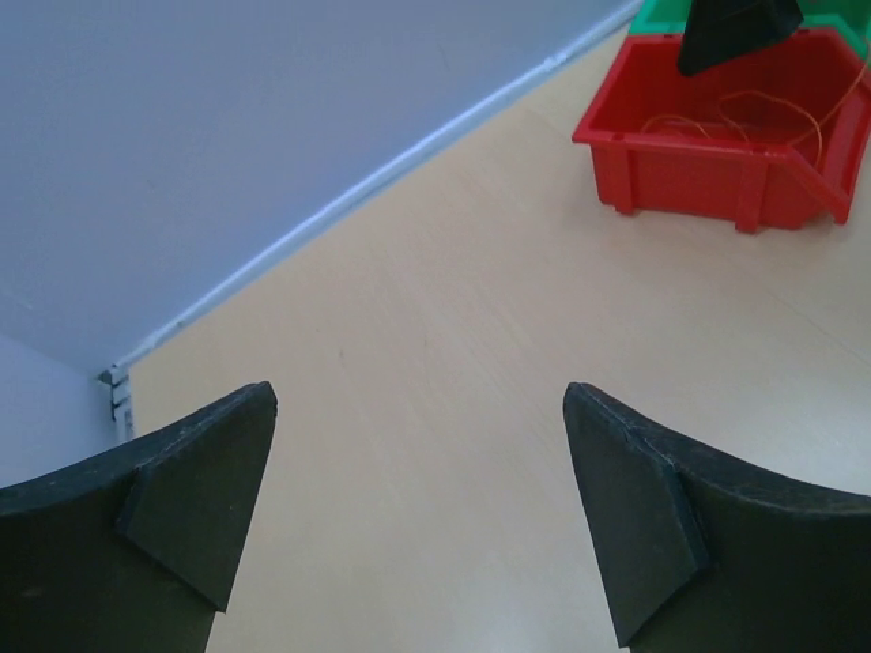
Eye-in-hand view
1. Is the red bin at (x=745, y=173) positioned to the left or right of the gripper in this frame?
Right.
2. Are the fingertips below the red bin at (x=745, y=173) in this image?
Yes.
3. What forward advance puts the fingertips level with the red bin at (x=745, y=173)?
21 centimeters.
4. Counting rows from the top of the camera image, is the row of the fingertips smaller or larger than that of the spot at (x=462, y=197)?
Larger.
